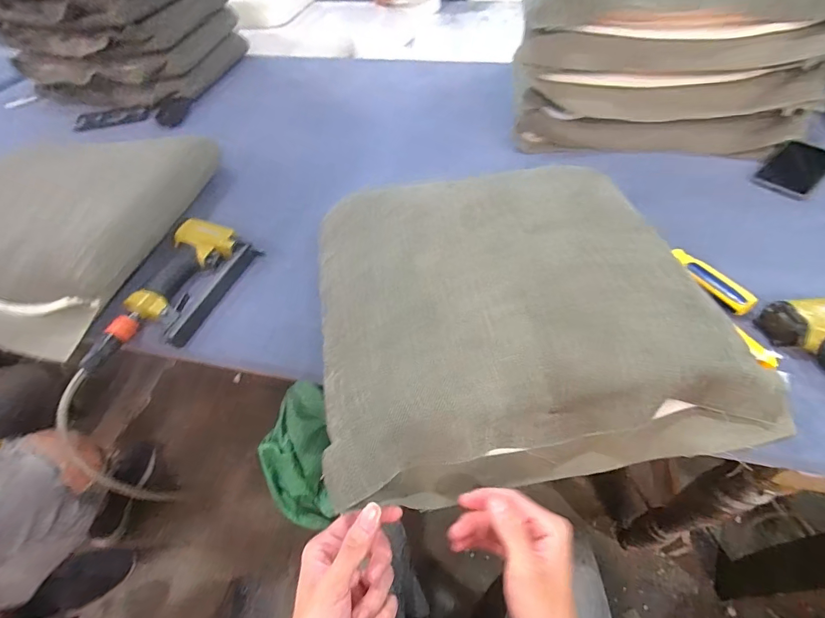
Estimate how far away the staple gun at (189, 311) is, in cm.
56.0
